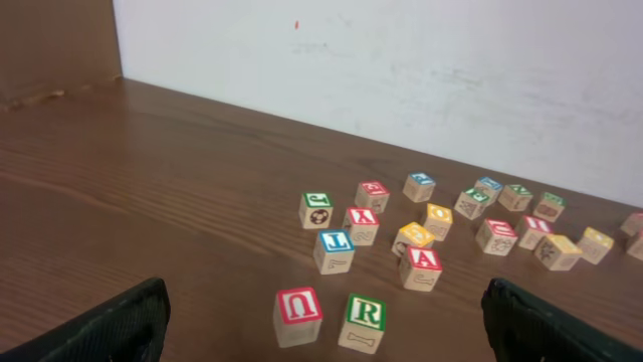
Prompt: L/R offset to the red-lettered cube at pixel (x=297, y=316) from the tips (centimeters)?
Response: It comes to 1.8 centimeters to the left.

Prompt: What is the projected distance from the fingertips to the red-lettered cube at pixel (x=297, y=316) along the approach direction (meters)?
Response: The red-lettered cube at pixel (x=297, y=316) is 0.100 meters ahead.

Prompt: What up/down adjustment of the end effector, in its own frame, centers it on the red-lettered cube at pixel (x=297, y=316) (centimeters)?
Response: The up/down offset of the red-lettered cube at pixel (x=297, y=316) from the tool axis, in the gripper's own frame, is 12.2 centimeters down.

